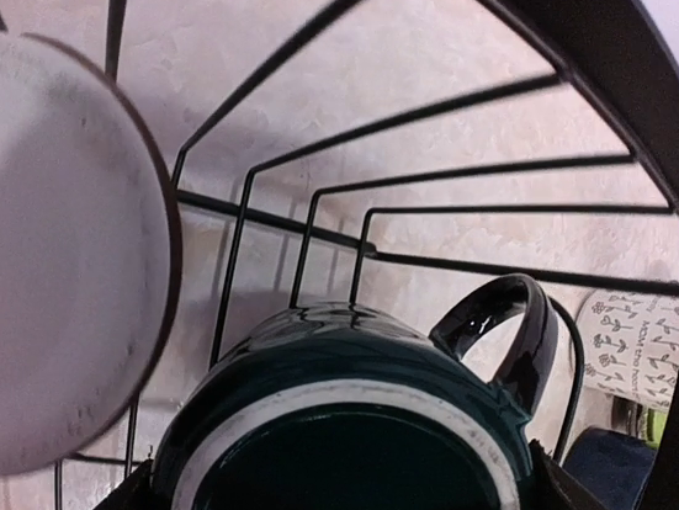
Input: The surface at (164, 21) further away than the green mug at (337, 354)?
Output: yes
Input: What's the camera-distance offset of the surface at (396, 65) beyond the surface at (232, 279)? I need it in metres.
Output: 0.036 m
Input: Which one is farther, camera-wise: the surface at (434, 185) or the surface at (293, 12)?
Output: the surface at (434, 185)
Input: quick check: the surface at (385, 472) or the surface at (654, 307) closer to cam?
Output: the surface at (385, 472)
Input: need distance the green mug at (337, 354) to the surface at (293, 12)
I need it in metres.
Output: 0.167 m
